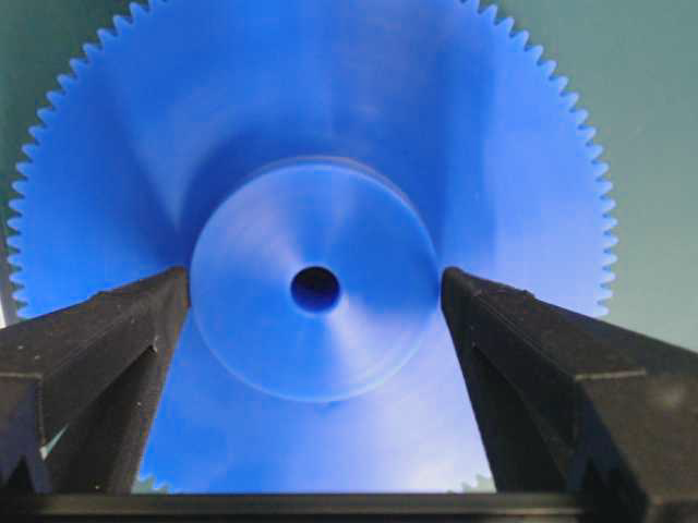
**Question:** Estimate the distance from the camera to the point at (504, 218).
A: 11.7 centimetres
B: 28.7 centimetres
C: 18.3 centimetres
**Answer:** C

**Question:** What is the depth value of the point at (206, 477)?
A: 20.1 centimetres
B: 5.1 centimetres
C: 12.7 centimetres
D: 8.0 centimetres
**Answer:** A

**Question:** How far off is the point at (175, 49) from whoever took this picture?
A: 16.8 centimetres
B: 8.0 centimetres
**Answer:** A

